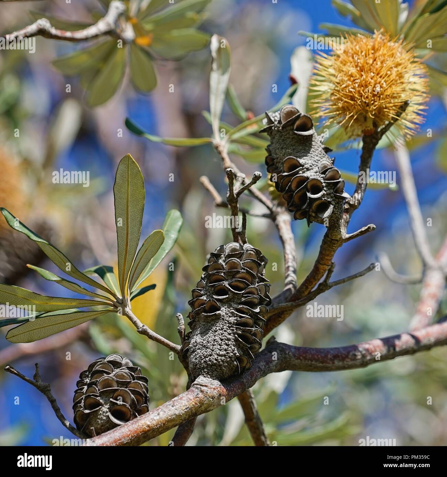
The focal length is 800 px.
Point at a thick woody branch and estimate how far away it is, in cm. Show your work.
Position in the image: (339, 225)
Edge pixels: (272, 328), (404, 103)
Apparent span = sqrt((404 - 272)^2 + (328 - 103)^2) = 261 px
Real span ≈ 20.2 cm
Depth = focal length * real span / apparent span = 800 * 20.2 / 261 = 61.9 cm
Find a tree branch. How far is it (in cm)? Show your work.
Position in the image: (47, 395)
Edge pixels: (8, 365), (84, 438)
Apparent span = sqrt((84 - 8)^2 + (438 - 365)^2) = 105 px
Real span ≈ 7.5 cm
Depth = focal length * real span / apparent span = 800 * 7.5 / 105 = 57.1 cm
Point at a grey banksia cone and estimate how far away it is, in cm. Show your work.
Position in the image: (227, 312)
Edge pixels: (211, 378), (245, 243)
Apparent span = sqrt((245 - 211)^2 + (378 - 243)^2) = 139 px
Real span ≈ 10.1 cm
Depth = focal length * real span / apparent span = 800 * 10.1 / 139 = 58.1 cm
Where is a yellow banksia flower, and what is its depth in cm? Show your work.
Position in the image: (370, 85)
Edge pixels: (311, 81), (427, 88)
Apparent span = sqrt((427 - 311)^2 + (88 - 81)^2) = 116 px
Real span ≈ 10.0 cm
Depth = focal length * real span / apparent span = 800 * 10.0 / 116 = 69.0 cm
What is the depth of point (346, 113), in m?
0.686
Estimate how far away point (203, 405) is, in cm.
53.4
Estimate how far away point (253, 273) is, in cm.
59.4
